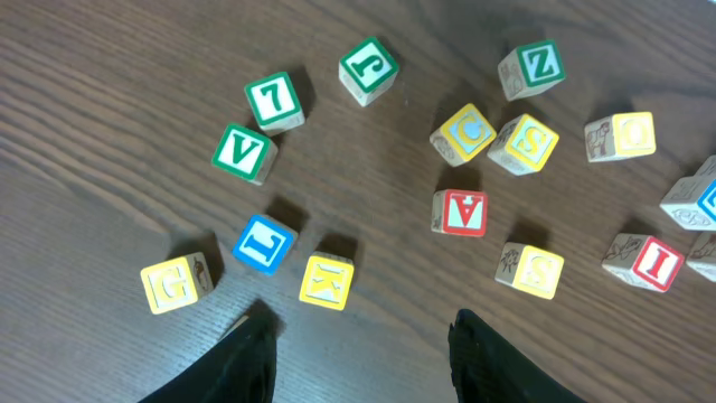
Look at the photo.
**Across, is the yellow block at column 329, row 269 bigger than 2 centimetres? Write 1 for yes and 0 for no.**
1

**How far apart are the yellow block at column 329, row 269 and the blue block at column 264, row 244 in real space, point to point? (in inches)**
The distance from the yellow block at column 329, row 269 to the blue block at column 264, row 244 is 1.8 inches.

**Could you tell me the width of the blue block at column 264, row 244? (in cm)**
The span of the blue block at column 264, row 244 from edge to edge is 3.0 centimetres.

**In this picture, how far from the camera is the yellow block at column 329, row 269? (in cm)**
In camera coordinates, the yellow block at column 329, row 269 has a depth of 23.5 centimetres.

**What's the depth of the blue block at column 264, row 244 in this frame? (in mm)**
The distance between the lens and the blue block at column 264, row 244 is 233 millimetres.

